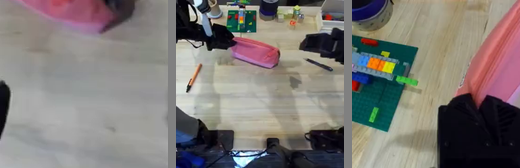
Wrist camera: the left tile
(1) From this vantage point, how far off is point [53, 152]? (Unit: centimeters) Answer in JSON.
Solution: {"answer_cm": 45.5}
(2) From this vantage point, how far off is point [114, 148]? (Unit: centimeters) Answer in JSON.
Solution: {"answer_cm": 41.5}
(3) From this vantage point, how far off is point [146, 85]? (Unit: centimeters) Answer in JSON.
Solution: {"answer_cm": 39.5}
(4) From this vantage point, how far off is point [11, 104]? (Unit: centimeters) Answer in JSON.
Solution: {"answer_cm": 48.7}
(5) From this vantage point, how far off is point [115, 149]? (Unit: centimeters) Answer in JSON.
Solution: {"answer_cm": 41.4}
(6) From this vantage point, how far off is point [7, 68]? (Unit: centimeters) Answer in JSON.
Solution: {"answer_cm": 49.0}
